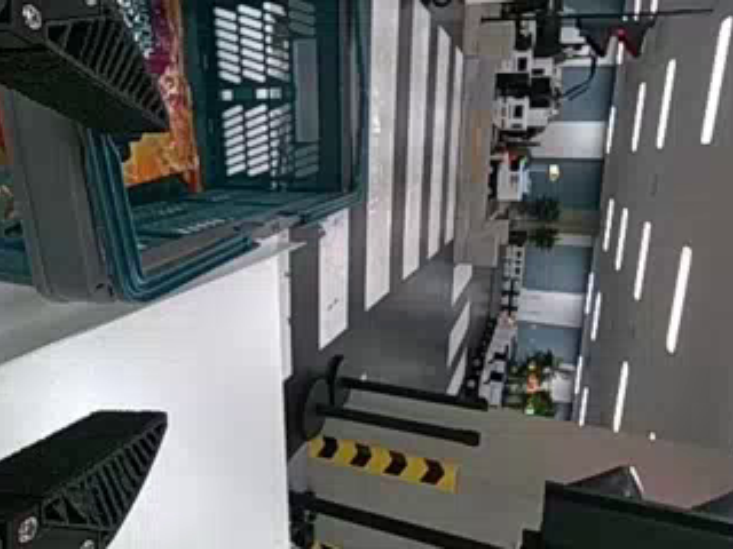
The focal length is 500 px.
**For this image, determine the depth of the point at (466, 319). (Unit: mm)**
roughly 8638 mm

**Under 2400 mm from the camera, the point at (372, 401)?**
no

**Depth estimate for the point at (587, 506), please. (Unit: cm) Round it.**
roughly 160 cm

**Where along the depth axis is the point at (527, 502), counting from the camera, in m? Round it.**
roughly 2.35 m

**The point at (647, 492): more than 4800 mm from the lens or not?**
no

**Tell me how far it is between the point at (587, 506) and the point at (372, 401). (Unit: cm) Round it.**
roughly 184 cm

